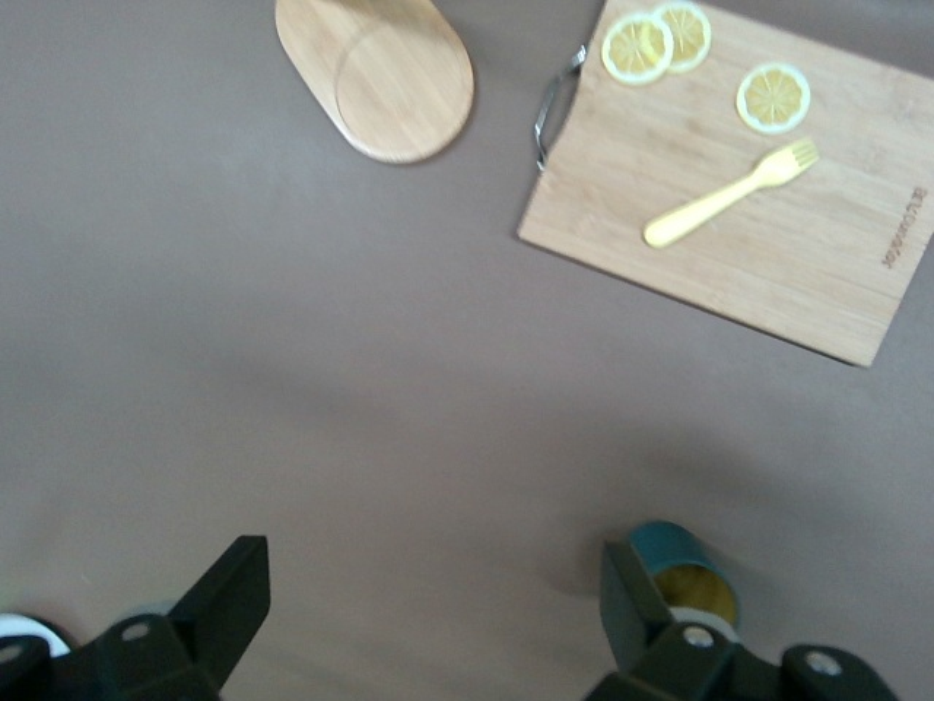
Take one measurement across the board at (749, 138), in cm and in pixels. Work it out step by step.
Real span: about 24.2 cm
Opposite edges: (688, 302), (789, 32)
Span in pixels = sqrt((789 - 688)^2 + (302 - 32)^2) = 288 px
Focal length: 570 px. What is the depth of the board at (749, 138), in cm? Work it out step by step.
Depth = focal length * real span / span in pixels = 570 * 24.2 / 288 = 47.9 cm
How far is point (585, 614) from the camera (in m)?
0.54
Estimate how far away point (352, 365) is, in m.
0.55
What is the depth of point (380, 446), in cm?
55.3
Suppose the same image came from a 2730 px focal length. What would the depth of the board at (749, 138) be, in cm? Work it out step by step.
Depth = focal length * real span / span in pixels = 2730 * 24.2 / 288 = 229.4 cm
